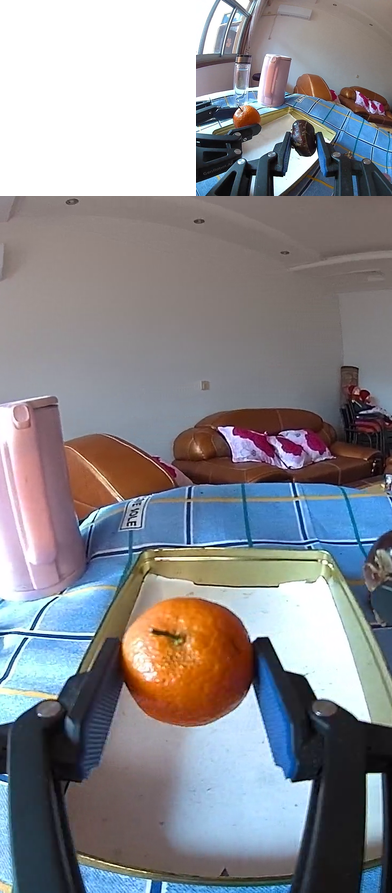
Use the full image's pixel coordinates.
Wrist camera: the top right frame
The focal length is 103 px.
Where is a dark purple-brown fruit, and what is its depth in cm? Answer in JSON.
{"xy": [303, 139], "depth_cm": 10.3}
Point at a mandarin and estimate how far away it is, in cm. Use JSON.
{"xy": [246, 116], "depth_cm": 13.2}
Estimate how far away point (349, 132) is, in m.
0.367
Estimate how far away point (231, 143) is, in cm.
8.6
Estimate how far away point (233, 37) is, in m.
1.329
